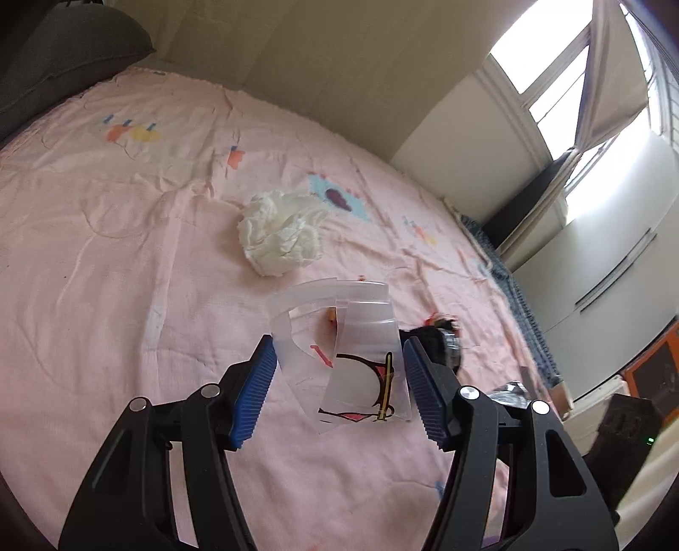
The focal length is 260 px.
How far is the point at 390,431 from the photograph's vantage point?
193 millimetres

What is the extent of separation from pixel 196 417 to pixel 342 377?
0.061 m

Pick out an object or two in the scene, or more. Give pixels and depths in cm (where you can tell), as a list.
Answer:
- crushed clear plastic cup (352, 339)
- blue knitted blanket (518, 310)
- pink bedspread (127, 254): 15.1 cm
- crumpled white tissue (278, 233): 21.5 cm

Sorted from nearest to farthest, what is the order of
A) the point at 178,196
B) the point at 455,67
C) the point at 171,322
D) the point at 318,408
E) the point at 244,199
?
the point at 318,408
the point at 171,322
the point at 178,196
the point at 244,199
the point at 455,67

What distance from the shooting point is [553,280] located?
1.284m

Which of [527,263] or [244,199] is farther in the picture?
[527,263]

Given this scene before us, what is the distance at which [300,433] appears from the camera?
154mm

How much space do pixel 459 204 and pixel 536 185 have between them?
1.462 ft

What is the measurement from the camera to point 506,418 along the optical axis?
0.061m

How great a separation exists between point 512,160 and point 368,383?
125.5 cm

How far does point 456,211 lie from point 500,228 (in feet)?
1.016

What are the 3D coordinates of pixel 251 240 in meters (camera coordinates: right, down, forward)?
(-0.077, -0.031, 0.219)

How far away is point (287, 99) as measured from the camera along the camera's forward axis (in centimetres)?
65.9

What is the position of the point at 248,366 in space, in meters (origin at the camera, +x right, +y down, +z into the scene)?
(-0.033, 0.034, 0.089)

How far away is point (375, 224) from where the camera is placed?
43.7 centimetres

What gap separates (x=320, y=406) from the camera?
11.2 centimetres

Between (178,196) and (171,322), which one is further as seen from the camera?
(178,196)

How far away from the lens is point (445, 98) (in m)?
0.713
